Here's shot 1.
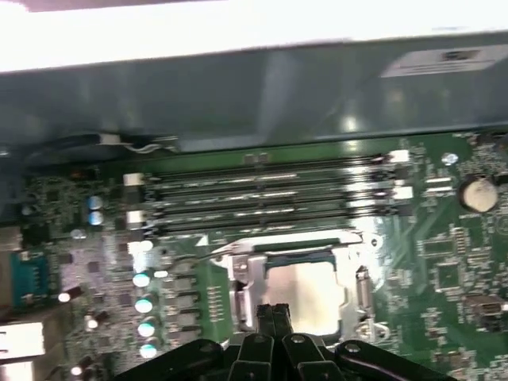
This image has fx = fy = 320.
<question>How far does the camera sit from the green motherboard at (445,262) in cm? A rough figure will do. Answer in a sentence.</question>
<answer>Its depth is about 19 centimetres.</answer>
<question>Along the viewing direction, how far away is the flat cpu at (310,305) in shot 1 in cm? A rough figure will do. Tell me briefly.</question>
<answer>Close to 18 centimetres.</answer>
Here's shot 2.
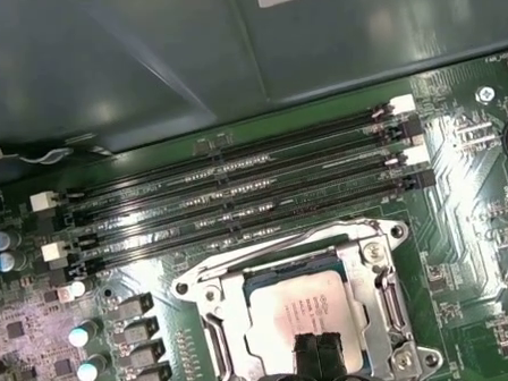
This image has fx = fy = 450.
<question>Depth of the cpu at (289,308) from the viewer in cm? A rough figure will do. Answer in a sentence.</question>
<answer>The camera is 19 centimetres from the cpu at (289,308).</answer>
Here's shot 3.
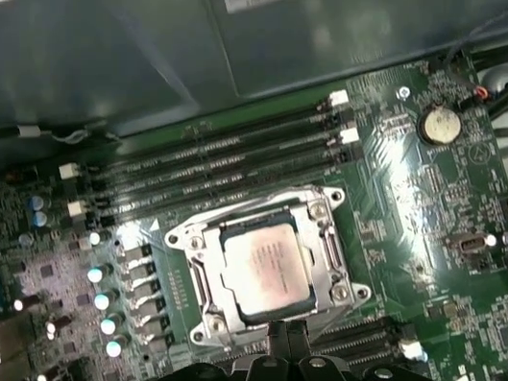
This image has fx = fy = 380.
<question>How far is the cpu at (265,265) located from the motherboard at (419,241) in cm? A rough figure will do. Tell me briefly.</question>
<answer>Approximately 9 centimetres.</answer>
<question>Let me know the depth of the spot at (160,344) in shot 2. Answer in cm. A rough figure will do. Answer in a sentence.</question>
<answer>I'd estimate 20 centimetres.</answer>
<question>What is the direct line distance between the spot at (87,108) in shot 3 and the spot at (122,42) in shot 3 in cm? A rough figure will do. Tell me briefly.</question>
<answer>Roughly 6 centimetres.</answer>
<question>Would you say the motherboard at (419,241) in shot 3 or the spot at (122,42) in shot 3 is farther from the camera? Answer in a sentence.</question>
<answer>The motherboard at (419,241) in shot 3 is further.</answer>
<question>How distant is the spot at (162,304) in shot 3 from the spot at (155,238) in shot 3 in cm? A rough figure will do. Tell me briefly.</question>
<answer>4 centimetres</answer>
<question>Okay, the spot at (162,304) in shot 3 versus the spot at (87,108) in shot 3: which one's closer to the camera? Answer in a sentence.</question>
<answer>It looks like the spot at (87,108) in shot 3 is nearer.</answer>
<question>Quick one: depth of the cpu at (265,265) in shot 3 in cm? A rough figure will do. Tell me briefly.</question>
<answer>Around 21 centimetres.</answer>
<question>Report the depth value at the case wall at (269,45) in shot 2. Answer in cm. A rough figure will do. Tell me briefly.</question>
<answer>Approximately 12 centimetres.</answer>
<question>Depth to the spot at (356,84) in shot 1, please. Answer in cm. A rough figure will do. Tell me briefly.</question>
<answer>Looks like 10 centimetres.</answer>
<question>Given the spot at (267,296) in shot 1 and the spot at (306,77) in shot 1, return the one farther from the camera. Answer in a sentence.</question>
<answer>I think the spot at (267,296) in shot 1.</answer>
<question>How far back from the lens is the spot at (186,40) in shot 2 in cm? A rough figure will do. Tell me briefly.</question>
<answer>10 centimetres or so.</answer>
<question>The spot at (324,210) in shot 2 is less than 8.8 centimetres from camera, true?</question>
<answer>No</answer>
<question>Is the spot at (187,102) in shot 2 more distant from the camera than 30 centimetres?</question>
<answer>No</answer>
